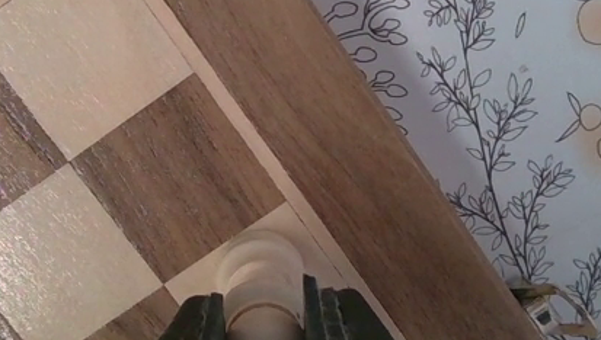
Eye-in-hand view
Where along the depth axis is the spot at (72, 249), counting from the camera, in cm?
Approximately 12.2 centimetres.
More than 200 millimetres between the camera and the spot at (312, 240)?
No.
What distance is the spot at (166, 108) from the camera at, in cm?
Approximately 11.7 centimetres.
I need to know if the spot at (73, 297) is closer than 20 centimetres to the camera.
Yes.
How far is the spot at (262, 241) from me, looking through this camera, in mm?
Approximately 122 millimetres.
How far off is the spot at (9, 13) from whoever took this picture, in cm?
Approximately 11.0 centimetres.
